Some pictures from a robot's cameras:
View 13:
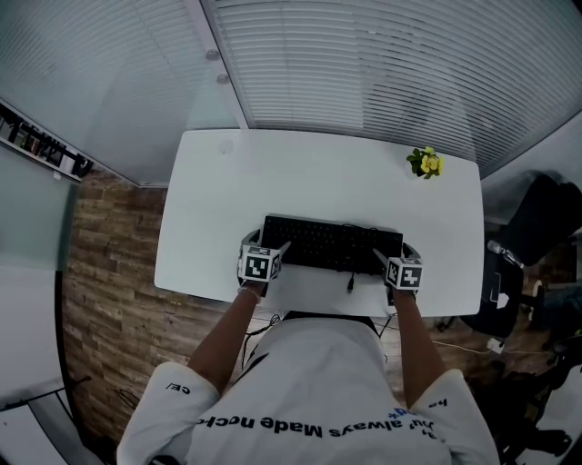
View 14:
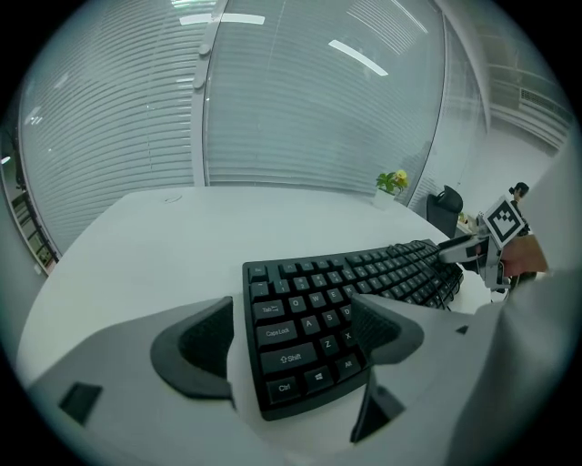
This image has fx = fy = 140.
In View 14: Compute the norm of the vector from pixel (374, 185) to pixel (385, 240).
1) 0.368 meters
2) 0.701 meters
1

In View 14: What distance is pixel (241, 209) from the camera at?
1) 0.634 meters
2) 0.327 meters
2

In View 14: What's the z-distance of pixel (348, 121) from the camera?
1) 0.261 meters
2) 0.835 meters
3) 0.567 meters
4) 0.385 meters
4

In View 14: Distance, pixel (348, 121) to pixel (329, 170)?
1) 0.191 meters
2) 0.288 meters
1

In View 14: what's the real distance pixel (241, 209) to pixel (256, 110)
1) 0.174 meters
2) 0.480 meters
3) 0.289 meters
3

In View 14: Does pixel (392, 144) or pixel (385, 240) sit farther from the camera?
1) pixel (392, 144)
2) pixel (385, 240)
1

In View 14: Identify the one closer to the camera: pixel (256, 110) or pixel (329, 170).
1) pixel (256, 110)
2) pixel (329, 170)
1

